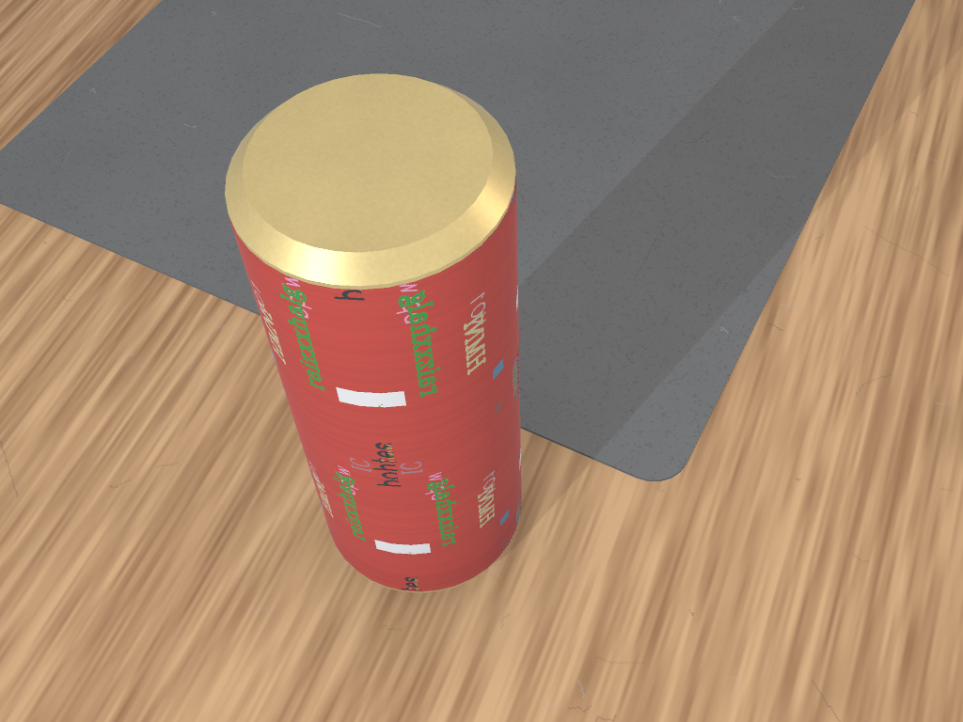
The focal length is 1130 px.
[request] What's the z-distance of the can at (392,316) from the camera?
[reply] Roughly 0.197 meters
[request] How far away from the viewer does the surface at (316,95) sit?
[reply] Roughly 0.212 meters
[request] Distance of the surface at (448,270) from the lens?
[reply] Roughly 0.193 meters
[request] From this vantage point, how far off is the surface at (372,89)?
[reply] Roughly 0.212 meters
